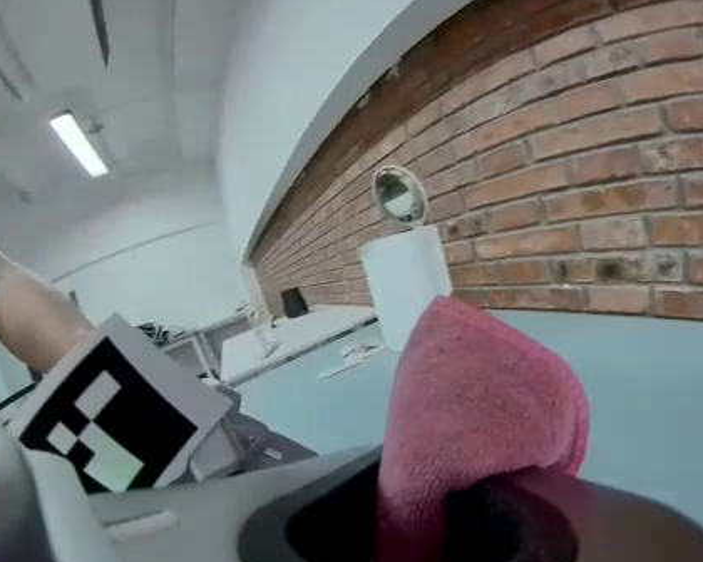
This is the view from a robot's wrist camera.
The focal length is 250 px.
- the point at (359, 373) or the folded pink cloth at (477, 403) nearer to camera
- The folded pink cloth at (477, 403).
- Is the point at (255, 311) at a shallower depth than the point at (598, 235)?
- No.
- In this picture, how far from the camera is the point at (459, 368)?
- Around 3.3 inches.
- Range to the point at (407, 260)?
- Around 17.0 inches.
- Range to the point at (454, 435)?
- Around 2.5 inches.
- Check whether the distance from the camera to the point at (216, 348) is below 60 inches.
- No.
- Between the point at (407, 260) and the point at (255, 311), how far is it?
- Around 25.6 inches.
